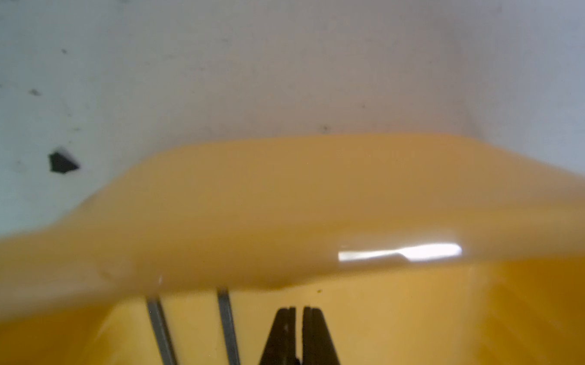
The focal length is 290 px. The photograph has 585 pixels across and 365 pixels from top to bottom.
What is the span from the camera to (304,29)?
0.257 ft

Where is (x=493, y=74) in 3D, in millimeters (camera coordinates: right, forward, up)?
(65, 89, 33)

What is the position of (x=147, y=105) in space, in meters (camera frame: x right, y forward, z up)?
(-0.041, 0.083, 0.021)

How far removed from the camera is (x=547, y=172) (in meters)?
0.106

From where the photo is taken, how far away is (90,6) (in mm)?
72

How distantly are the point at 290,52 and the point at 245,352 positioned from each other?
0.360 ft

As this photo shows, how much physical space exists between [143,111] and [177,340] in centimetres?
8.2

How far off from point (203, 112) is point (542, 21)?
107 mm

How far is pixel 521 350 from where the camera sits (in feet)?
0.355

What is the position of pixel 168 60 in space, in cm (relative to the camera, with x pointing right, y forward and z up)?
(-3.4, 7.9, 3.2)

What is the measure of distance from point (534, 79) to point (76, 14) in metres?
0.136

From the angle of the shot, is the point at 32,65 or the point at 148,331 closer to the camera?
the point at 32,65

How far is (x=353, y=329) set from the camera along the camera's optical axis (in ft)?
0.406

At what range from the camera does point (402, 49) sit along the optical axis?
0.273 ft

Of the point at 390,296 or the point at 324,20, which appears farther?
the point at 390,296

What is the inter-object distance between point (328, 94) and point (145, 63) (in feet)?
0.171

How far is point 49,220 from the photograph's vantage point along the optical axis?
9.4cm

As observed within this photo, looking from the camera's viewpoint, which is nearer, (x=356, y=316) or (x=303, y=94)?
(x=303, y=94)

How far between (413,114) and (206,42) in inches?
2.60

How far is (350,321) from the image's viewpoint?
0.122 metres

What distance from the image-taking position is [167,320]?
113 mm
